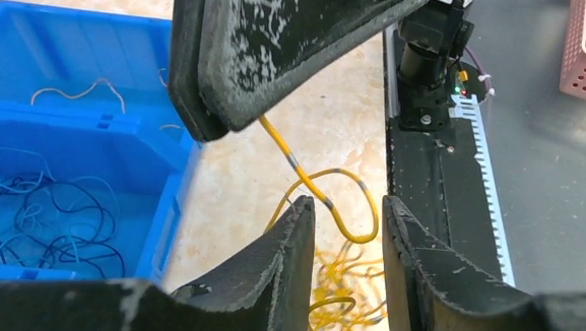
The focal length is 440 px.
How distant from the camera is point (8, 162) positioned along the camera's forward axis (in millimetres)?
483

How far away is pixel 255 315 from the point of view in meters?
0.060

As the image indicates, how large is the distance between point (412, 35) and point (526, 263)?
11.59 inches

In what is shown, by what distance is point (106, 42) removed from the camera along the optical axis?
1.759ft

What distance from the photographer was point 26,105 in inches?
17.12

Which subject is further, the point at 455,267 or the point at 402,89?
the point at 402,89

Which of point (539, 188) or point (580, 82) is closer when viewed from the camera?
point (539, 188)

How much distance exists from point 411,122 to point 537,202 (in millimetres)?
185

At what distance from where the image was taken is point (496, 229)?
484mm

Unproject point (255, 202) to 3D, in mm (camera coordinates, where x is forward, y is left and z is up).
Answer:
(508, 41, -42)

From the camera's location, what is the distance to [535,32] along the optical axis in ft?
2.253

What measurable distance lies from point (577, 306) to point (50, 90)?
2.146ft

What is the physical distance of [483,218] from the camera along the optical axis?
1.608 feet

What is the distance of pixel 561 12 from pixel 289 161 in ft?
1.948

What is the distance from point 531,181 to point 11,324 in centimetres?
58.3

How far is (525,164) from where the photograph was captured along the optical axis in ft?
1.757

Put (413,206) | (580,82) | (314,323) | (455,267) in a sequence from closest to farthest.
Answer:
(455,267) < (314,323) < (413,206) < (580,82)

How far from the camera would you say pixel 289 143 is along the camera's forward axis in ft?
1.824

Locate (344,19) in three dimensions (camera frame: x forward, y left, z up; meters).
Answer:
(0.113, -0.014, 0.038)

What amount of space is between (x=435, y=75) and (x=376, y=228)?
0.740 feet

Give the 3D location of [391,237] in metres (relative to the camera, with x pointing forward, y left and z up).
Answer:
(0.107, -0.024, -0.018)

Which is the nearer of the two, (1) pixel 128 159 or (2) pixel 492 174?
(1) pixel 128 159

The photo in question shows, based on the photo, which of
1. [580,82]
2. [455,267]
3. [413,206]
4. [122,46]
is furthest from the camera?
[580,82]
